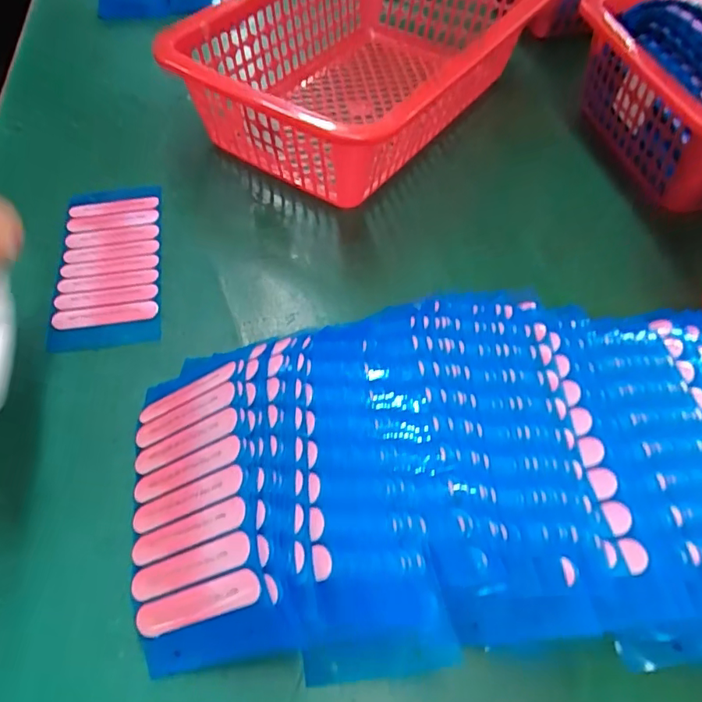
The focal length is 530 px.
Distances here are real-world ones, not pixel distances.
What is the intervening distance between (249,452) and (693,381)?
0.168m

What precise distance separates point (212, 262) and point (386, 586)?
18.9 cm

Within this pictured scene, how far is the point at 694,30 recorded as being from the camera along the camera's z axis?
11.33 inches

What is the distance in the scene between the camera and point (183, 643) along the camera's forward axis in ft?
0.547

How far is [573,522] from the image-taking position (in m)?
0.176

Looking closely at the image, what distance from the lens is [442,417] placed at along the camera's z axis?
189mm

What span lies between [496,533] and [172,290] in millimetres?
190

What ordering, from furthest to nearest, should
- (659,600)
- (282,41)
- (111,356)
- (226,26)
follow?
1. (282,41)
2. (226,26)
3. (111,356)
4. (659,600)

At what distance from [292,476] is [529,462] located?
81 mm

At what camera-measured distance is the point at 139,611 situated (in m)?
0.171

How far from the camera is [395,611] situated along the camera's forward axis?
0.158 m

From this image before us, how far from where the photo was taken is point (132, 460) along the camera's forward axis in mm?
206

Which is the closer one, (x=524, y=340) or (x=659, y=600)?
(x=659, y=600)

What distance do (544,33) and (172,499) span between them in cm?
44.2

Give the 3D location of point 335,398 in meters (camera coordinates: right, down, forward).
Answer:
(-0.006, 0.018, 0.192)

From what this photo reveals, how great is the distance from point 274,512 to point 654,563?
4.71 inches

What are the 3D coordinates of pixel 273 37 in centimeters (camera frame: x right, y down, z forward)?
(-5.1, -20.3, 34.5)

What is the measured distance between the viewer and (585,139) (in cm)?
37.0

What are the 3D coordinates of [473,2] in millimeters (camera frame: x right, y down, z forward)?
(83, -239, 380)

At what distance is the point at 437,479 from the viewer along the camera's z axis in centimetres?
17.7

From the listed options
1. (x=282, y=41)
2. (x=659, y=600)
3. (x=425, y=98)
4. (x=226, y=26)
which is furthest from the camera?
(x=282, y=41)

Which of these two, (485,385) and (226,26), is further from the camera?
(226,26)
